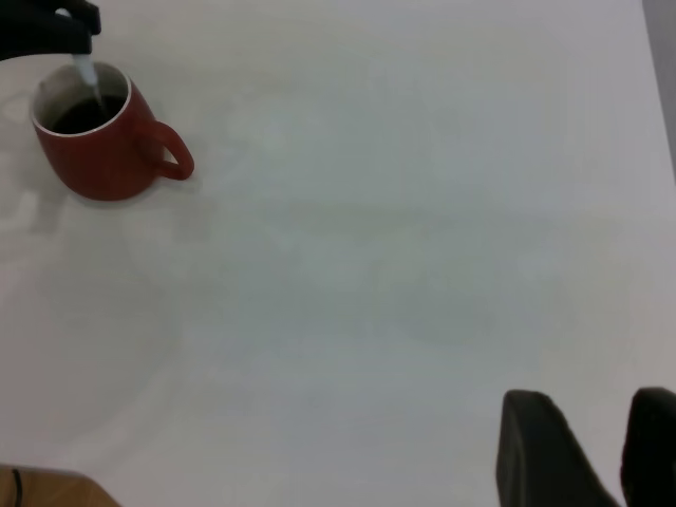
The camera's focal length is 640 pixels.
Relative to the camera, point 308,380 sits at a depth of 48.4 centimetres.
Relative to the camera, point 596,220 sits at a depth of 55.4 centimetres.
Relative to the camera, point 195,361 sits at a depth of 49.3 centimetres.
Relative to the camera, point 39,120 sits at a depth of 51.3 centimetres.
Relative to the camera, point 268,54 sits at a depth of 65.5 centimetres.
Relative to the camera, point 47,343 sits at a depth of 50.1 centimetres.
